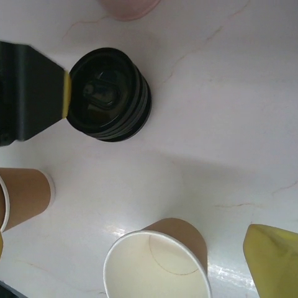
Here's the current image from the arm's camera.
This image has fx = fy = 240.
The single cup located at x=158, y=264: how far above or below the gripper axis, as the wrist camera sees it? 172 mm down
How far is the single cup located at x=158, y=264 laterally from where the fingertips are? 42 mm to the right
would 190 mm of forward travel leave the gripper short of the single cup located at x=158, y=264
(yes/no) No
